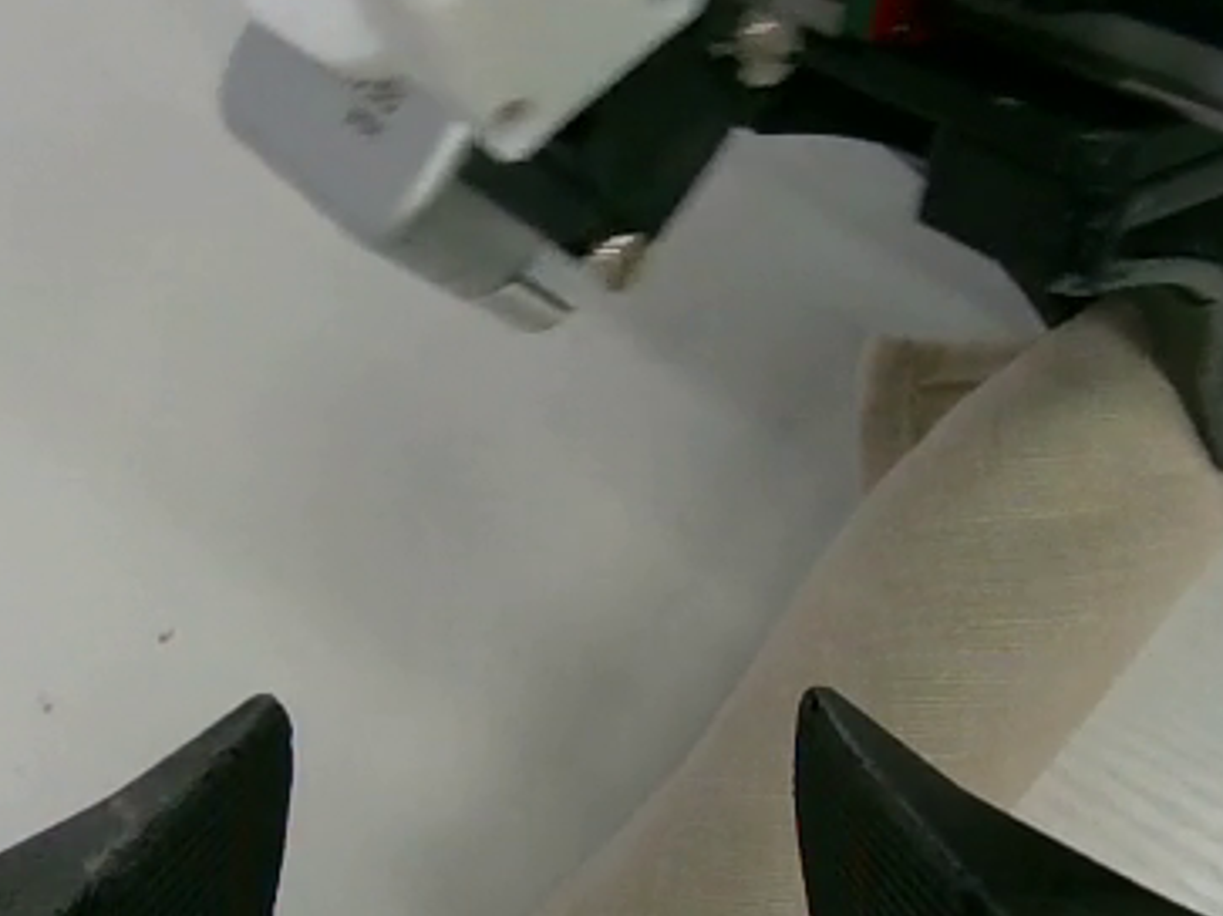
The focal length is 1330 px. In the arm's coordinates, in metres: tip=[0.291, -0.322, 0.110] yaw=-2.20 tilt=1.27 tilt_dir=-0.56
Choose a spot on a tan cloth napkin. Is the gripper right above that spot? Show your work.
Tan cloth napkin: at (1046, 510)
Where the gripper would land: (637, 827)
Offset right in the image ≈ 0.068 m
Offset up in the image ≈ 0.043 m
Image right, in the arm's axes = (cos(yaw), sin(yaw)) = (cos(-2.20), sin(-2.20)) = (-0.589, -0.808)
Image up, in the arm's axes = (-sin(yaw), cos(yaw)) = (0.808, -0.589)
Move = offset right × image right + offset up × image up = 0.068 × (-0.589, -0.808) + 0.043 × (0.808, -0.589) = (-0.005, -0.080) m
Target = tip + move = (0.291, -0.322) + (-0.005, -0.080) = (0.286, -0.402) m
Length of the move = √((-0.005)² + (-0.080)²) = 0.080 m
Lined up (within 0.02 m)? 0.080 ≥ 0.02, so no
